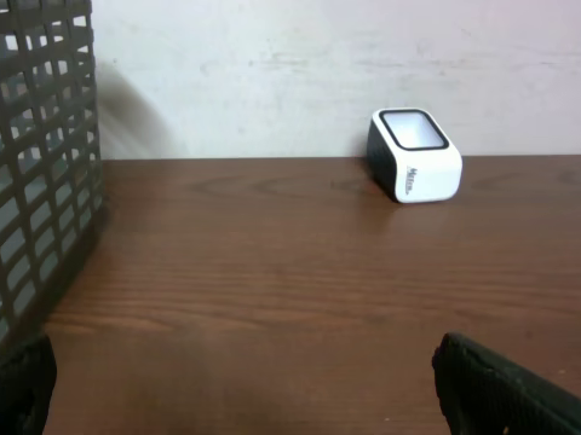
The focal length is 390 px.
### how wide is the white rounded scanner @ (414, 157), more than 70 mm? Reply YES or NO.
YES

### the depth at the white rounded scanner @ (414, 157)?
467 mm

